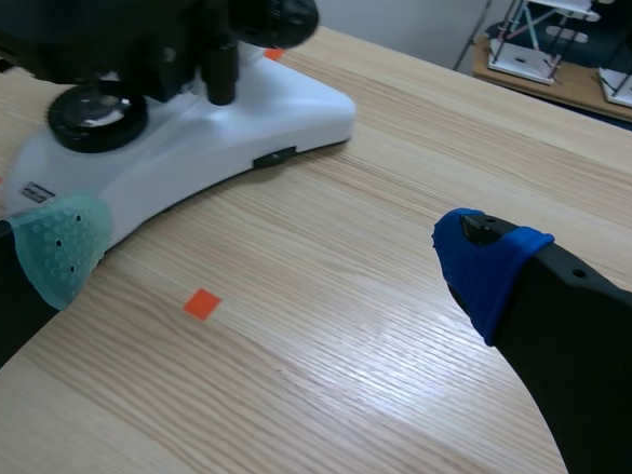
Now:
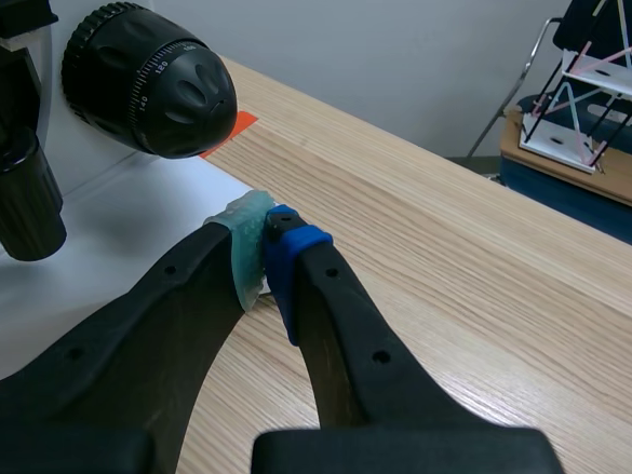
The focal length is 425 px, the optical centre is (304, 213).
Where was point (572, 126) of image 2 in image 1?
[531, 46]
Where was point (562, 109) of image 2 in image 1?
[523, 32]
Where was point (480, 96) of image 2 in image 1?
[451, 28]
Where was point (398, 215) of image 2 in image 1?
[402, 100]
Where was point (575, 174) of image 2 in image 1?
[536, 86]
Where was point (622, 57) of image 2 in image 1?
out of view
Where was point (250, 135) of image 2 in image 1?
[288, 56]
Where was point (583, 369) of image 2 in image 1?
[528, 176]
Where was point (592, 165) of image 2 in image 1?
[550, 77]
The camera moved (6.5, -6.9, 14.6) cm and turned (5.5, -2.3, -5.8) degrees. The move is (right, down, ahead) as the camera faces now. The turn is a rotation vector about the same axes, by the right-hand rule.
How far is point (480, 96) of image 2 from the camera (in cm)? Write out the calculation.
Match in image 1: (451, 28)
Lens distortion: small
Without the rotation = (451, 28) rotated by (-5.5, 2.3, 5.8) degrees = (481, 88)
Shift in y = 88 − 96 = -8 px, too small to triangulate
Depth by eye ≈ 120.2 cm
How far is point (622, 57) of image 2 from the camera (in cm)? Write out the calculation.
Match in image 1: out of view, so can't triangulate
Depth by eye ≈ 78.9 cm
